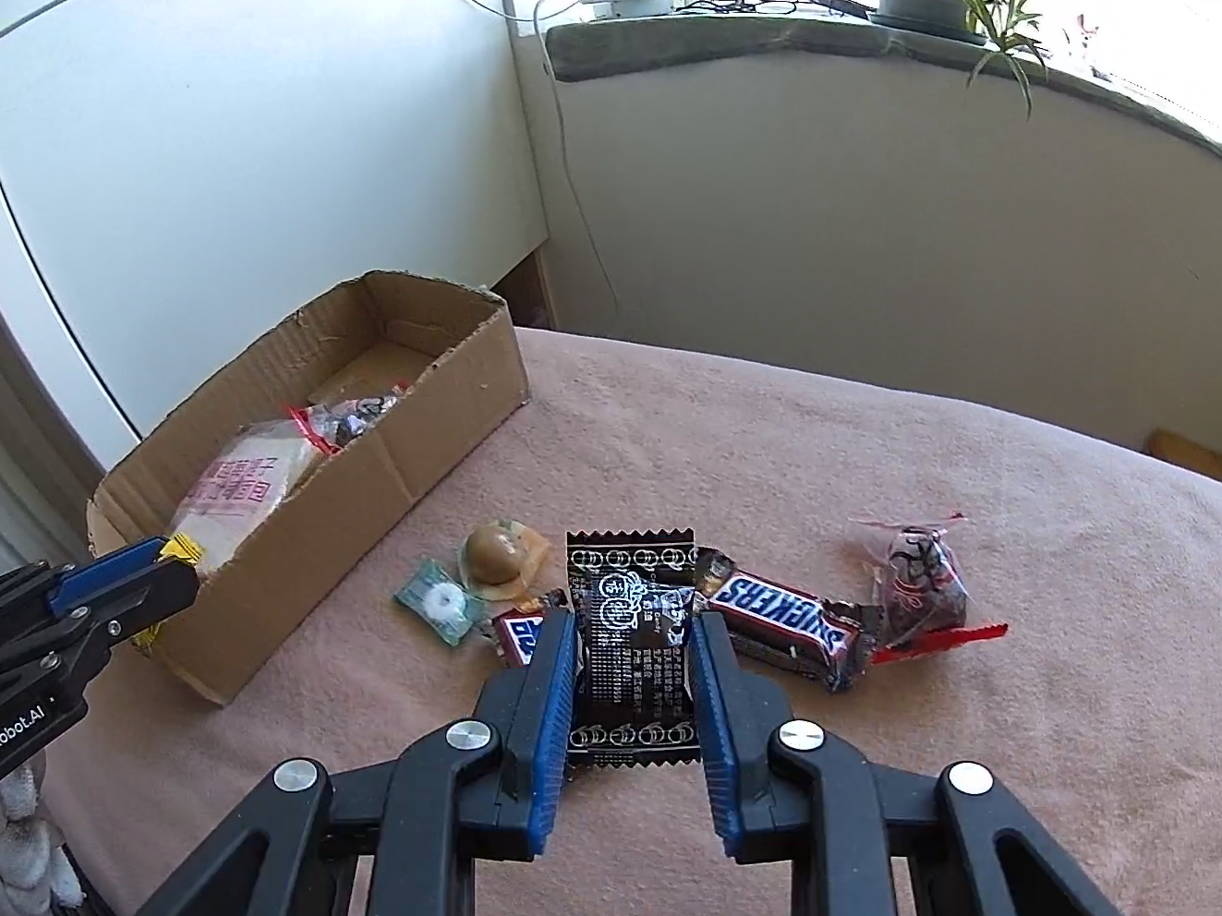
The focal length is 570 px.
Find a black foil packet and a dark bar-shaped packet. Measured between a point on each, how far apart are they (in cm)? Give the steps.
Black foil packet: pixel (630, 582), depth ≈ 11.9 cm
Dark bar-shaped packet: pixel (799, 632), depth ≈ 19.8 cm
Gap in the image plane ≈ 7.1 cm
Depth gap = 19.8 − 11.9 = 7.9 cm
Straight-line distance = √(gap in the image plane² + depth gap²) = √(7.1² + 7.9²) = 10.6 cm
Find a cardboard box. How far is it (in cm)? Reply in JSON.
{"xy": [435, 335], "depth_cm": 36.1}
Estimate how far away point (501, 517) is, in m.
0.27
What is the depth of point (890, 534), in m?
0.24
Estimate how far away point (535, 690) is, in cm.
8.8
